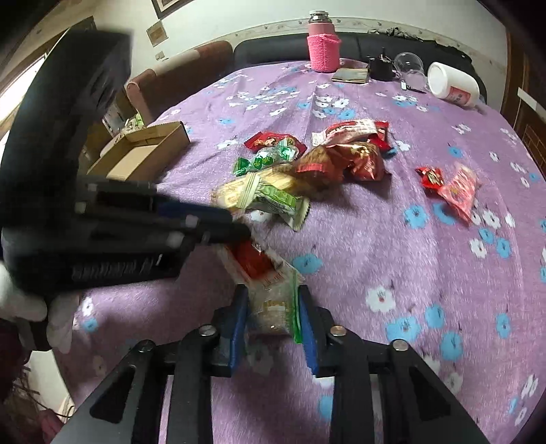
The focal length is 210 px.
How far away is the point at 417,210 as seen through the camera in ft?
0.453

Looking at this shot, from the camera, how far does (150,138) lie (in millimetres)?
319

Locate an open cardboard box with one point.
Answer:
[143, 154]

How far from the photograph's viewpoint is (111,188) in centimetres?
10.8

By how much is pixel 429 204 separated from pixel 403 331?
115 millimetres

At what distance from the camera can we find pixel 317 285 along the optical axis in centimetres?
13.4

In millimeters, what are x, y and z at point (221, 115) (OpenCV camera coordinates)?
(-87, -214, 323)

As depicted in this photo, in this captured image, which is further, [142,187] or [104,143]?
[104,143]

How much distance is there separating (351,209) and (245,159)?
0.401 ft

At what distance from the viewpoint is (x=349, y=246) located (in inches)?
5.70

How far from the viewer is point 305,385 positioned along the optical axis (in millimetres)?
99

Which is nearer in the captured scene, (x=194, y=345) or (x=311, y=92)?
(x=194, y=345)

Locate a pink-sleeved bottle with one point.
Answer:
(324,51)

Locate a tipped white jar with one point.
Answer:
(450, 85)

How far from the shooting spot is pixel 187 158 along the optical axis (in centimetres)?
26.3

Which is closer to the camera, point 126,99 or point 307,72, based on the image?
point 307,72

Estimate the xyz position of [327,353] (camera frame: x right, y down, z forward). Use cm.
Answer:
(2.1, 4.3, 6.6)

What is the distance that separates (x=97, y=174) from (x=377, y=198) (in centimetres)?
47.9

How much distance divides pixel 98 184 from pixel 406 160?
0.906ft

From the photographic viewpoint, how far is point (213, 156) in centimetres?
24.1
